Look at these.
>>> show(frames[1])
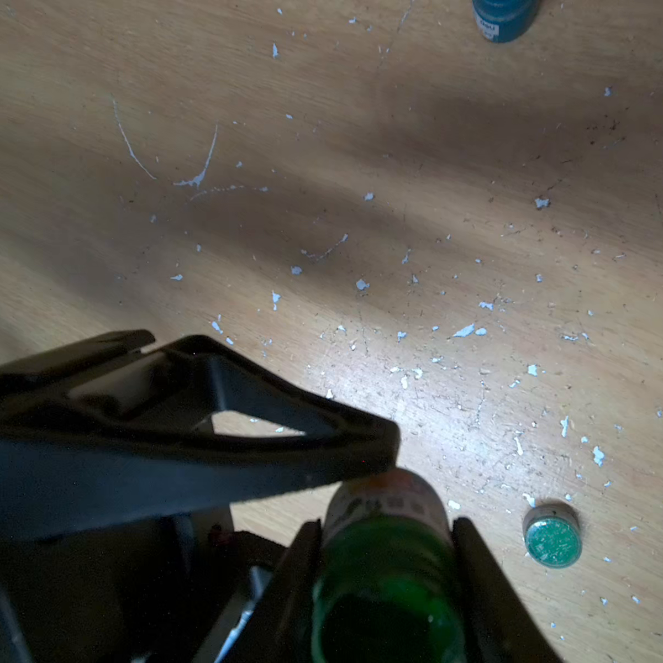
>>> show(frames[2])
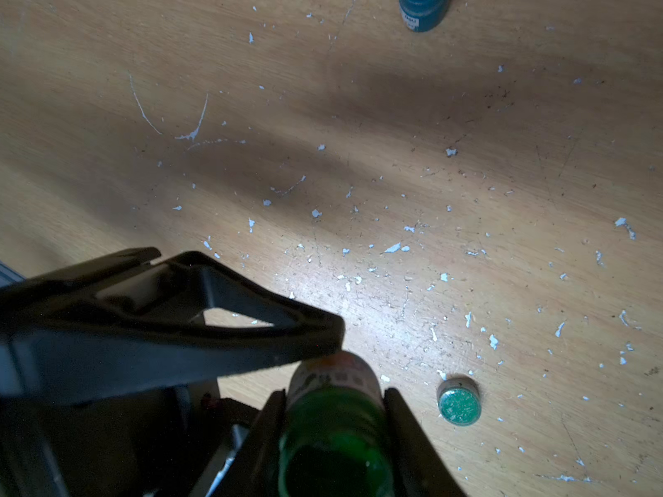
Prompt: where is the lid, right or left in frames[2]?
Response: right

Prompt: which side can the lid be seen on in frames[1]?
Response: right

